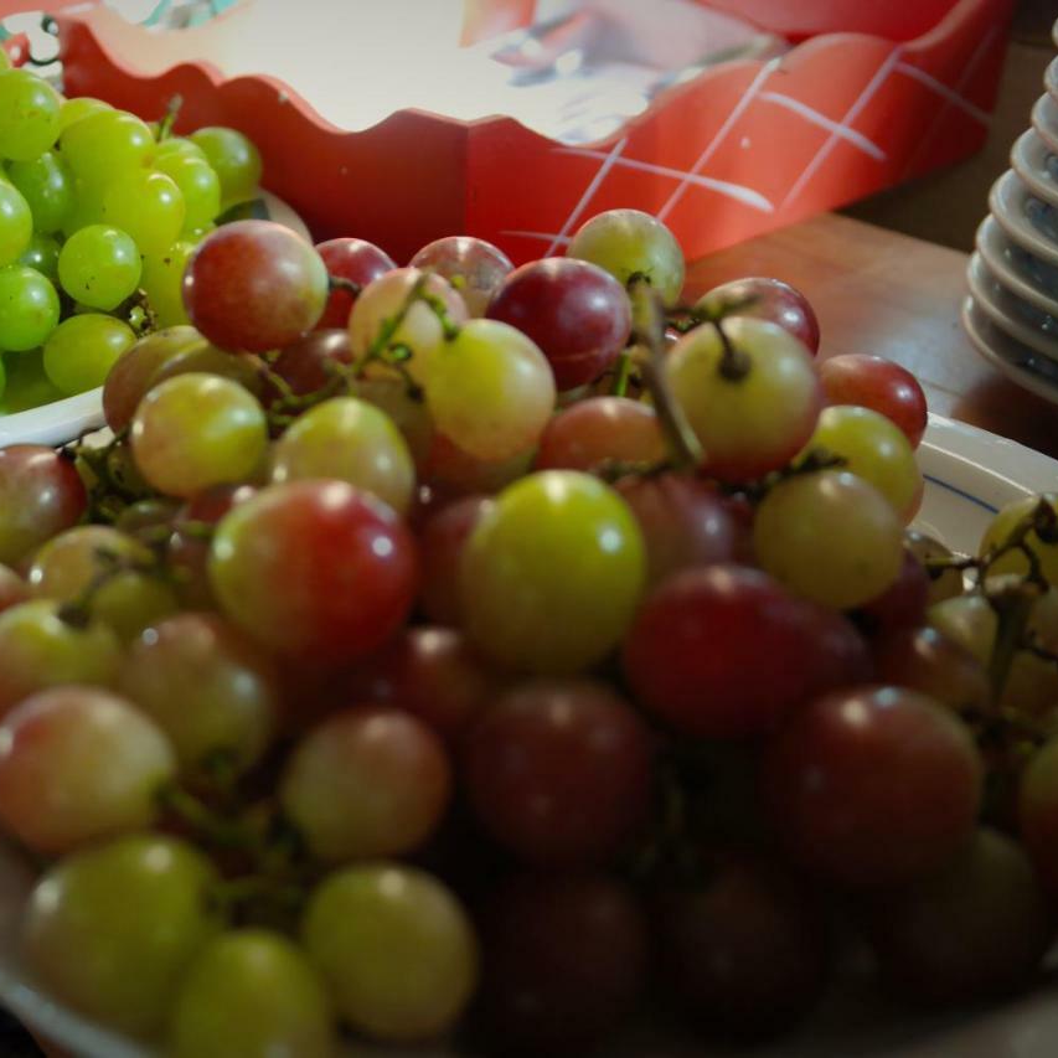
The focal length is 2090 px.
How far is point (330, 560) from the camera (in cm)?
23.2
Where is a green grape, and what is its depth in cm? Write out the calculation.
Position in the image: (120, 928)
Endpoints: (60, 1000), (192, 847)
Apparent span = sqrt((192 - 60)**2 + (1000 - 847)**2) = 202 px
Actual span ~ 2.1 cm
Depth = focal length * actual span / apparent span = 2090 * 2.1 / 202 = 21.7 cm
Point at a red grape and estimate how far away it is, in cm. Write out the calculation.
Position in the image: (736, 651)
Endpoints: (624, 651), (866, 651)
Apparent span = 866 - 624 = 242 px
Actual span ~ 2.6 cm
Depth = focal length * actual span / apparent span = 2090 * 2.6 / 242 = 22.5 cm
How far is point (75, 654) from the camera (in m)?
0.245
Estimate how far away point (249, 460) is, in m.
0.269
